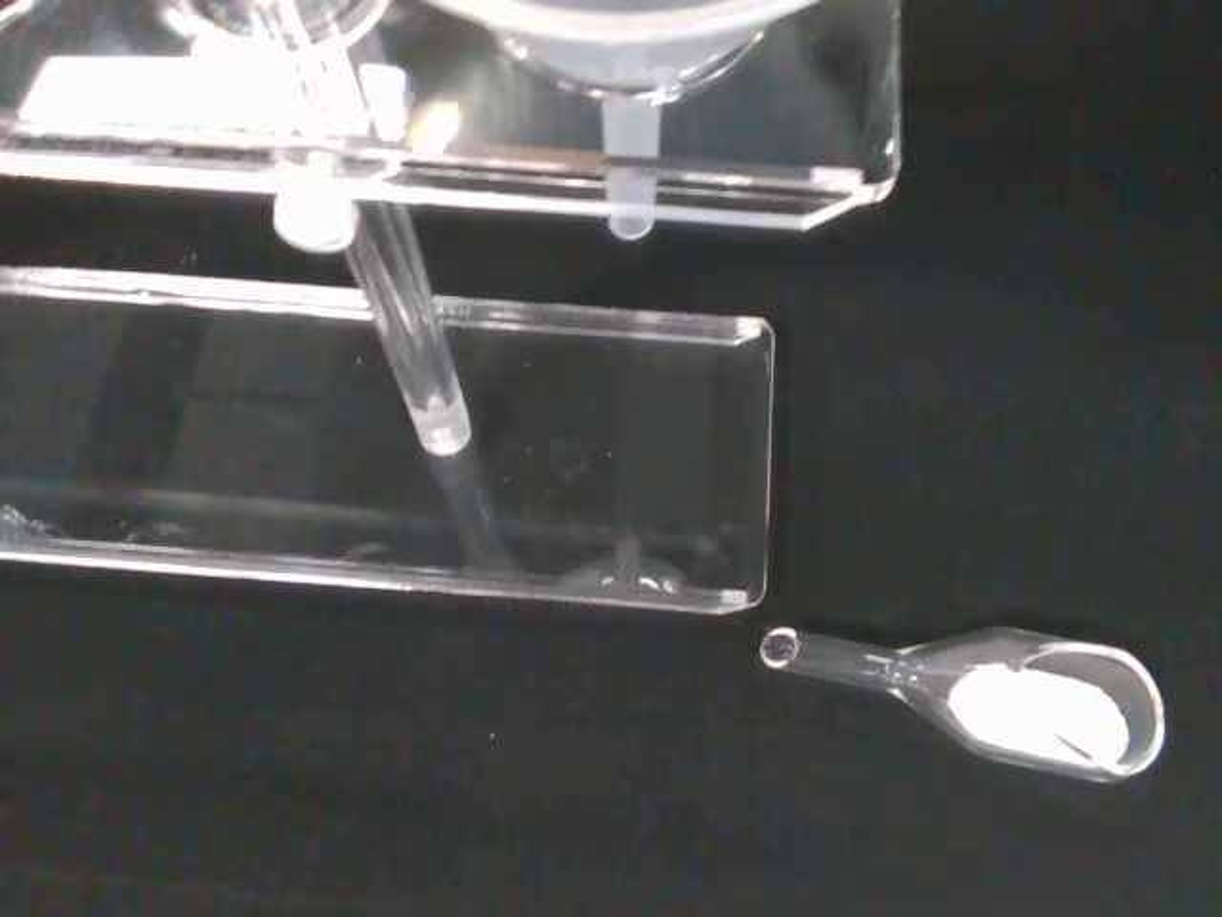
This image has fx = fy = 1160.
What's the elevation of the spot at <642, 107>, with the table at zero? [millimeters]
186
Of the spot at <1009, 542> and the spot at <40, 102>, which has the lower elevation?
spot at <1009, 542>
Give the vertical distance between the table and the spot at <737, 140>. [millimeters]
185
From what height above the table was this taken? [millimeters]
328
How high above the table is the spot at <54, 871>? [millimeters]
0
